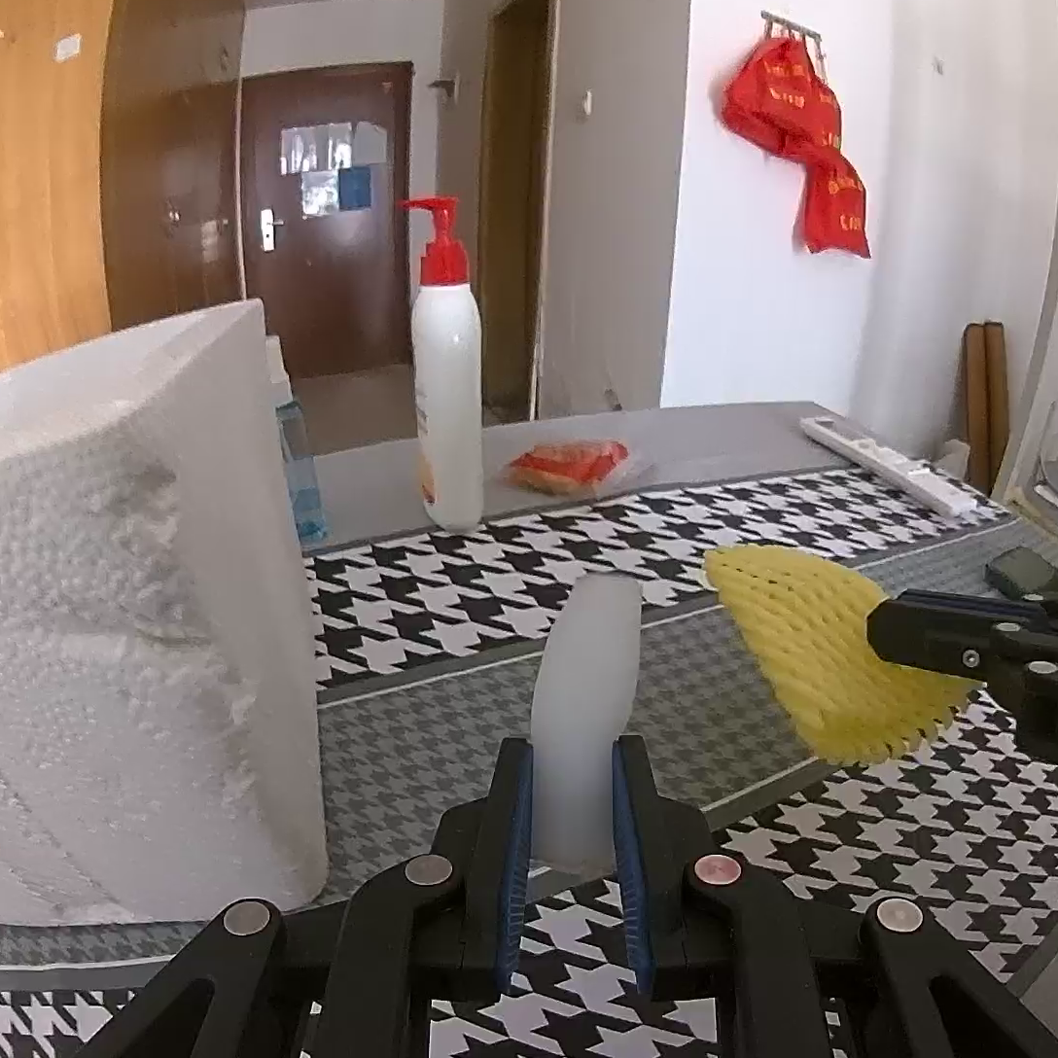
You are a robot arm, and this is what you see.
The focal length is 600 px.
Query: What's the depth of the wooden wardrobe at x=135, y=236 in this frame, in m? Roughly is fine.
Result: Looks like 0.97 metres.
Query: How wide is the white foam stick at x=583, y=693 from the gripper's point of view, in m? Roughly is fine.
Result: 0.02 metres or so.
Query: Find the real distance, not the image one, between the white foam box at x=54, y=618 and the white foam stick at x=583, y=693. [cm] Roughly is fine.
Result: About 11 centimetres apart.
